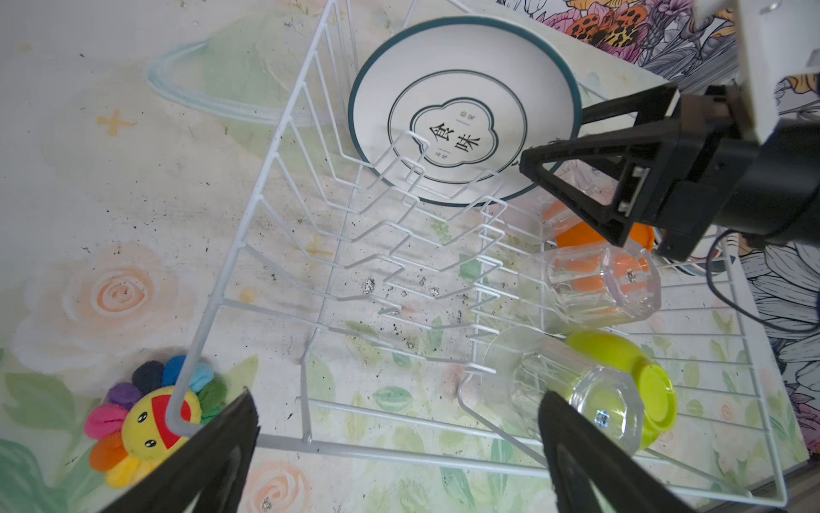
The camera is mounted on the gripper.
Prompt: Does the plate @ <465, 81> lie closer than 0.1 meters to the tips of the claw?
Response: No

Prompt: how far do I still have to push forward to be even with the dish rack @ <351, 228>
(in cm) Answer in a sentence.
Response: The approach-axis offset between the TCP and the dish rack @ <351, 228> is 20 centimeters.

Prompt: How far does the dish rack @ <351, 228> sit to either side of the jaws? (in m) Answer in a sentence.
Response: To be in line with the dish rack @ <351, 228>, the fingertips should slide 0.04 meters to the left.

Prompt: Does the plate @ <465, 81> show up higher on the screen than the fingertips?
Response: Yes.

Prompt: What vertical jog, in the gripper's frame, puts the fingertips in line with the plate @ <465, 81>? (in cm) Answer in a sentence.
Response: In the end effector's frame, the vertical correction needed to align with the plate @ <465, 81> is 9 centimeters up.

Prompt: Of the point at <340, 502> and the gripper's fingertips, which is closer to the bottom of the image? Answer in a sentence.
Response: The point at <340, 502> is closer to the bottom edge than the gripper's fingertips.

